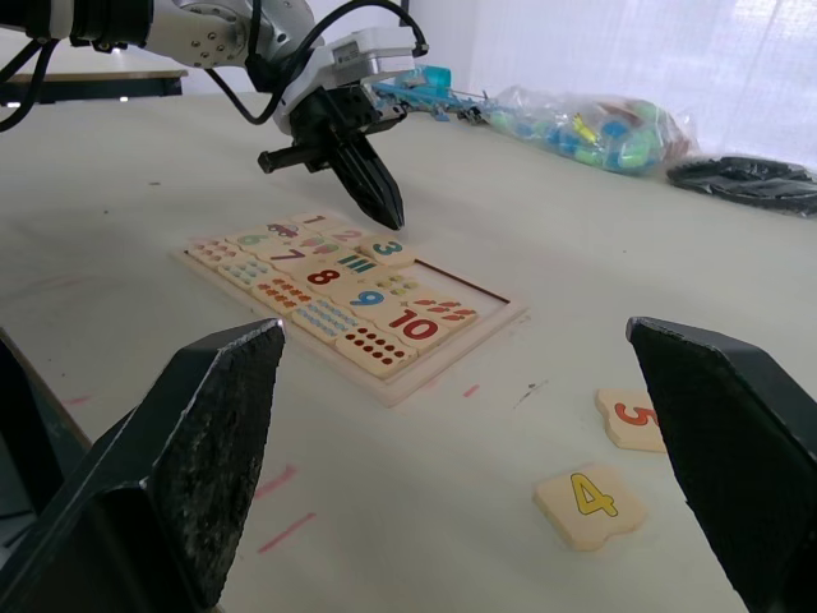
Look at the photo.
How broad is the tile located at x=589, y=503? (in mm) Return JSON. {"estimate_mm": 26}
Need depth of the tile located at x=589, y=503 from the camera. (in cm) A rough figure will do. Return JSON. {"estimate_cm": 18}
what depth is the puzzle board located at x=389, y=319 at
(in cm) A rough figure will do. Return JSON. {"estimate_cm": 28}
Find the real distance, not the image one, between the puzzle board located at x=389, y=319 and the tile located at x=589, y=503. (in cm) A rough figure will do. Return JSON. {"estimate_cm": 14}
